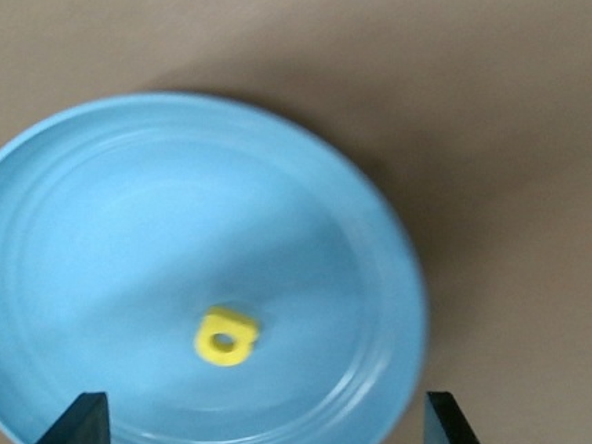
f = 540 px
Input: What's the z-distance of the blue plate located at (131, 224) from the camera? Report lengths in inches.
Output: ~8.9 in
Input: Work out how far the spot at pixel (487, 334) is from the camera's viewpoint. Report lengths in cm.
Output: ~24.8 cm
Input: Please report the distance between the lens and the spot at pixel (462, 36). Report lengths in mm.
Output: ~200 mm
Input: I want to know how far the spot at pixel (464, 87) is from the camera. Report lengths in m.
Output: ~0.207 m
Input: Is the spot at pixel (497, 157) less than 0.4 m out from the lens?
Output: yep
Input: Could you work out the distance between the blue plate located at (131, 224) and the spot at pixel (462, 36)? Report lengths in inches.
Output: ~6.0 in
